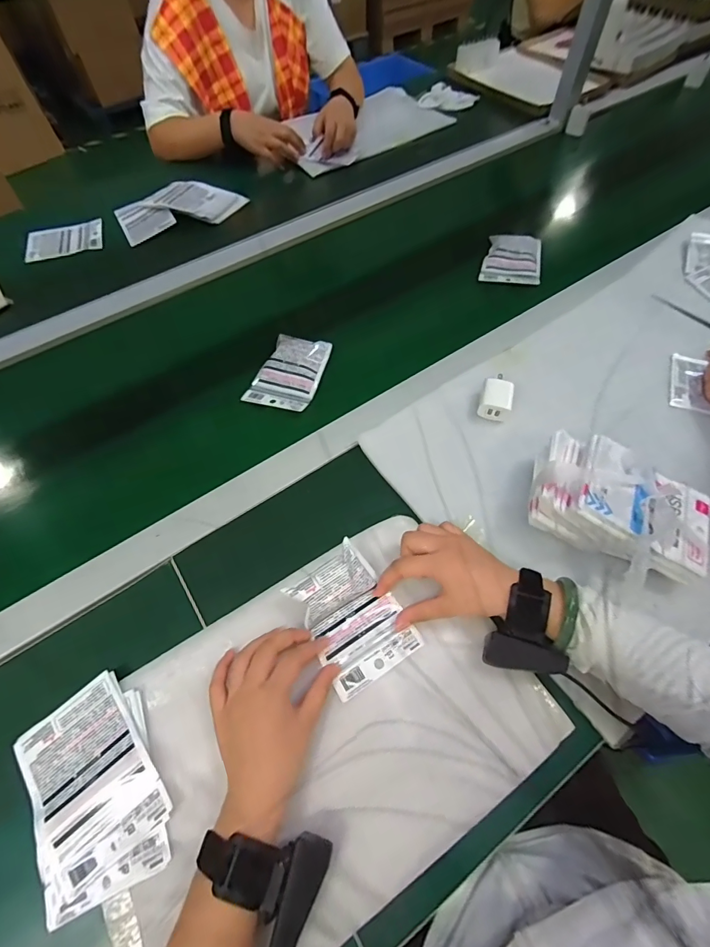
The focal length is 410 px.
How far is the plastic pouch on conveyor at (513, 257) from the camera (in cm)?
72.5
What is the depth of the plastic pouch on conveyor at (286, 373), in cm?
61.1
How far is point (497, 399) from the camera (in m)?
0.540
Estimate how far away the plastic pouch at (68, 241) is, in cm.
80.1
